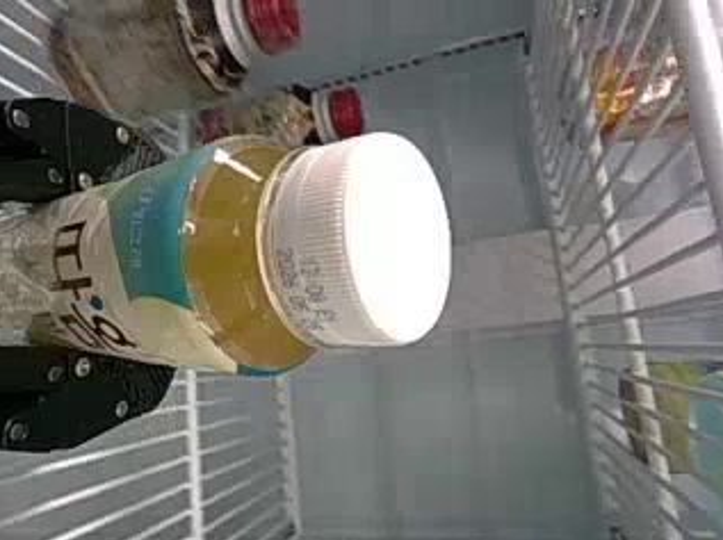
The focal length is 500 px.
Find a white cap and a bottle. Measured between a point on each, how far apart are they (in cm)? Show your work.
White cap: pixel (354, 235), depth ≈ 8.2 cm
Bottle: pixel (238, 260), depth ≈ 9.3 cm
Offset in the image plane ≈ 2.2 cm
Depth offset = 9.3 - 8.2 = 1.1 cm
Total distance = √(offset in the image plane² + depth offset²) = √(2.2² + 1.1²) = 2.5 cm
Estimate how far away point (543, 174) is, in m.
0.47
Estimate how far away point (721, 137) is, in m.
0.13
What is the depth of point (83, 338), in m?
0.12
